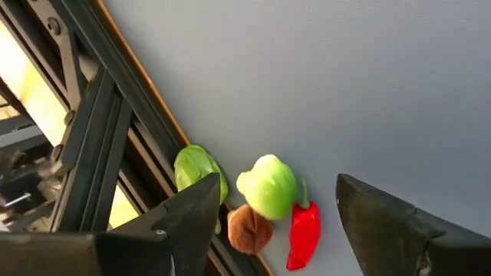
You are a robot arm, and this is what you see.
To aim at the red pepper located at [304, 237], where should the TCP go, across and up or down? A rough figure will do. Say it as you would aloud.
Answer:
two centimetres right and five centimetres down
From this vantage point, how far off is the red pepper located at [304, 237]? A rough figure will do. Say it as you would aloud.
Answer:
fifteen centimetres
